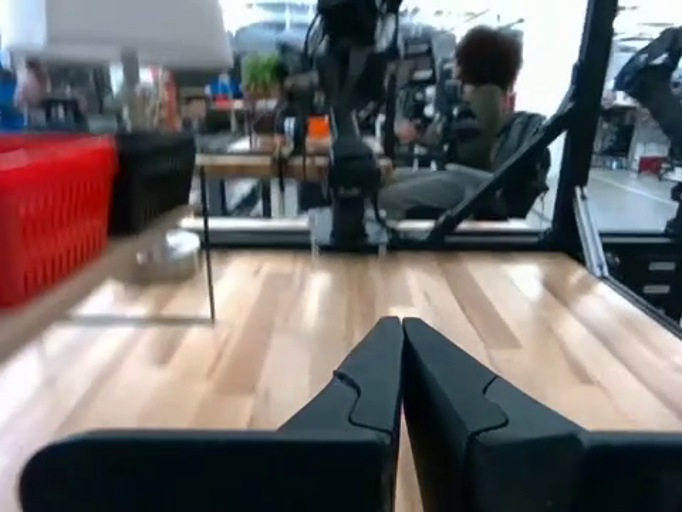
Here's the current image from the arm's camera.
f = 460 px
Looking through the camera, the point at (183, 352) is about 47.5 centimetres away.
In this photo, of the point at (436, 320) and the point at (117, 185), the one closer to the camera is the point at (117, 185).
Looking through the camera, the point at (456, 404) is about 6.4 centimetres away.
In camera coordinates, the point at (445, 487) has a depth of 7.0 centimetres.
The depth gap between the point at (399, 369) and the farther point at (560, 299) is 51.4 centimetres.
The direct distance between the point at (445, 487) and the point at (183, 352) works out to 44.6 centimetres.
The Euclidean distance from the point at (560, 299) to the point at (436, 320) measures 18.6 centimetres.
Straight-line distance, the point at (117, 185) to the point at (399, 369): 30.4 centimetres.
